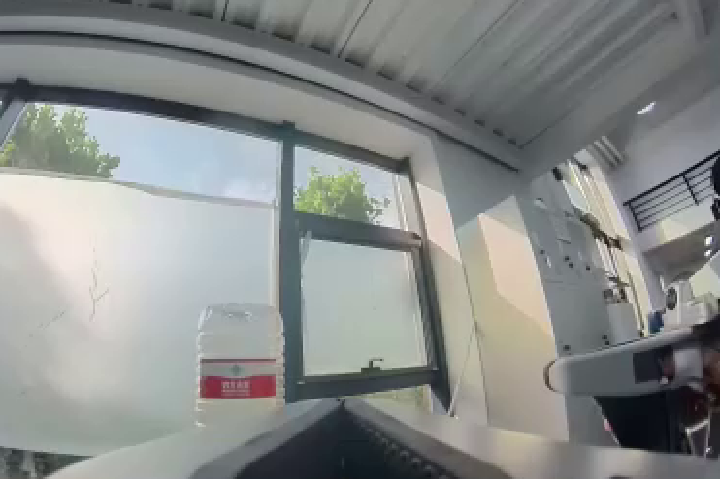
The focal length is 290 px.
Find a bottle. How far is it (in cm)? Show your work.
Position in the image: (241, 344)
Opposite edges: (198, 364), (282, 364)
Size in pixels = 282 − 198 = 84 px
Physical size ≈ 22.0 cm
Depth = focal length × physical size / size in pixels = 290 × 22.0 / 84 = 76.0 cm
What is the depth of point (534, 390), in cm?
110.6
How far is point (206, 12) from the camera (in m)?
1.255
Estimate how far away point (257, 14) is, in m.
1.324
